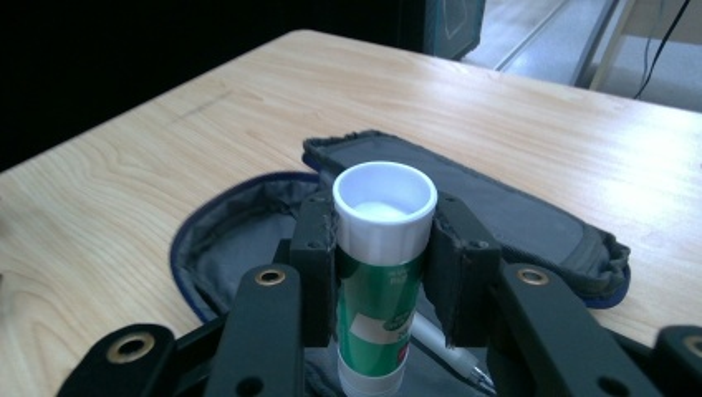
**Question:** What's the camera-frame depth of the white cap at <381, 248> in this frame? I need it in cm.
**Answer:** Looking through the camera, the white cap at <381, 248> is about 8.4cm away.

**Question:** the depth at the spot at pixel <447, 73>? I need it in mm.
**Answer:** Measured from the camera, the spot at pixel <447, 73> is 434mm away.

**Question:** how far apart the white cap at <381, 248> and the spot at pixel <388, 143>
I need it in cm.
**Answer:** A string stretched from the white cap at <381, 248> to the spot at pixel <388, 143> would measure 22.4cm.

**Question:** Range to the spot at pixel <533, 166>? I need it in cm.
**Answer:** The distance from the camera to the spot at pixel <533, 166> is 30.0cm.

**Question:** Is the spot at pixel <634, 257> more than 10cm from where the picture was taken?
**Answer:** yes

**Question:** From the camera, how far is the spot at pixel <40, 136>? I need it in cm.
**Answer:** The z-distance from the camera to the spot at pixel <40, 136> is 61.0cm.

